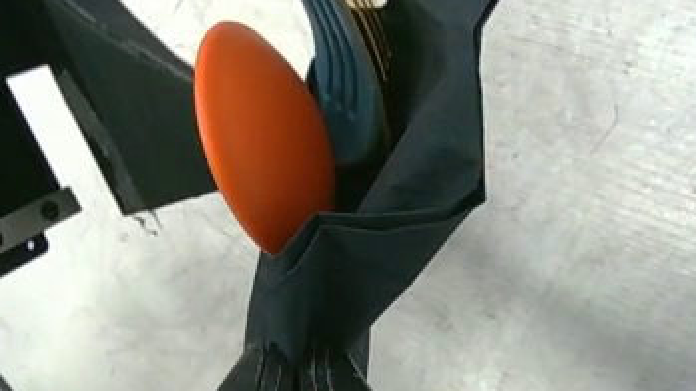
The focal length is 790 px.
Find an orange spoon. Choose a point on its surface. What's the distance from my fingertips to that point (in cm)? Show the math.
Where the fingertips would meet: at (283, 349), depth ≈ 14.9 cm
Orange spoon: at (260, 122), depth ≈ 12.6 cm
Ahead = object depth − fingertip depth = 12.6 − 14.9 = -2.3 cm
Right of the fingertips ≈ -0.3 cm
Down from the fingertips ≈ -3.9 cm
Distance = √(ahead² + right² + down²) = √((-2.3)² + (-0.3)² + (-3.9)²) = 4.5 cm
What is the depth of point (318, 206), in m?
0.133
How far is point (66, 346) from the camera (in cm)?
50.4
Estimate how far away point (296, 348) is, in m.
0.128
